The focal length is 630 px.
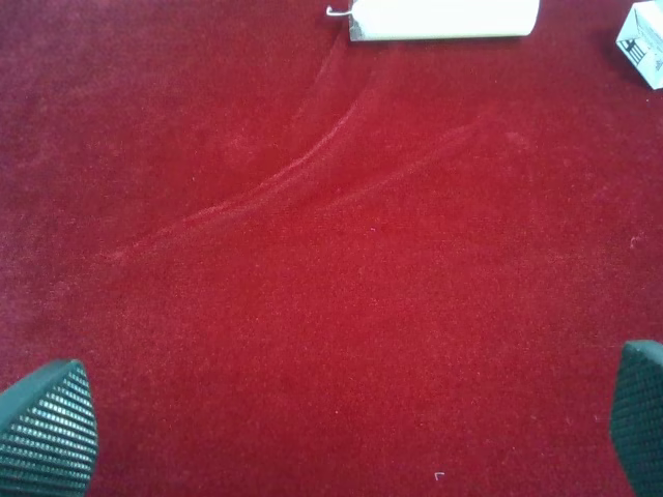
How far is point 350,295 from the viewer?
409 mm

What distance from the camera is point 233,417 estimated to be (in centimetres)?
36.1

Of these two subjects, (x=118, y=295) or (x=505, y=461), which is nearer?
(x=505, y=461)

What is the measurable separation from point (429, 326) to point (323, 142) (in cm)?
17.1

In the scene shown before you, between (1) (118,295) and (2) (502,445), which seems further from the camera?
(1) (118,295)

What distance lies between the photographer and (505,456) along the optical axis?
0.355m

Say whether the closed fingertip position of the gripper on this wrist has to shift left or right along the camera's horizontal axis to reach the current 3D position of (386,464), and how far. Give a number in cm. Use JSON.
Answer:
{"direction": "right", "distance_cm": 2.5}

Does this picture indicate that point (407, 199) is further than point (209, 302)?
Yes

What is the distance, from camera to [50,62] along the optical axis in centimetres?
52.2

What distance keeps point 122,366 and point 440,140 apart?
0.929 ft

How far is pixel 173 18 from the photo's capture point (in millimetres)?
561

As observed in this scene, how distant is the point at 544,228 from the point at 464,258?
0.066 m

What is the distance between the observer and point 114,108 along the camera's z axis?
0.496m

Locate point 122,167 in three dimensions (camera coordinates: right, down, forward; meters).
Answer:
(-0.154, -0.060, 0.462)

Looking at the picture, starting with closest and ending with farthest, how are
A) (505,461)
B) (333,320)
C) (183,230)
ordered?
(505,461) → (333,320) → (183,230)

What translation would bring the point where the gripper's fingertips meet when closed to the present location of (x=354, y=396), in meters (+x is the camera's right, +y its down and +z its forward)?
(0.008, 0.058, 0.251)

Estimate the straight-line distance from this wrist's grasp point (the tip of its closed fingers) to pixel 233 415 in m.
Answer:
0.258

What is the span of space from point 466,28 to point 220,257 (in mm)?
302

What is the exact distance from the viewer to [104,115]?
490 millimetres

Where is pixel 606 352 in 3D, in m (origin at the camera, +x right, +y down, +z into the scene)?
(0.168, 0.064, 0.394)

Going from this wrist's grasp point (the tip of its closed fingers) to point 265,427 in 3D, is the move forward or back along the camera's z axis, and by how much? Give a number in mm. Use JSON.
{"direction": "forward", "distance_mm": 238}

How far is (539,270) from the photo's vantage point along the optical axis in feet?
1.400

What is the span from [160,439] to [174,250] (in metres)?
0.127

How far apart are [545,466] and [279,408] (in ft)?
0.497

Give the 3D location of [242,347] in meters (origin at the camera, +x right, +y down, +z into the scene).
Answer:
(-0.056, 0.060, 0.385)

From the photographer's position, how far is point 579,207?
45.9 centimetres

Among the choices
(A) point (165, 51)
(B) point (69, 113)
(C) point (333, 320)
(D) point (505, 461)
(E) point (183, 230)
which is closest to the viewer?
(D) point (505, 461)
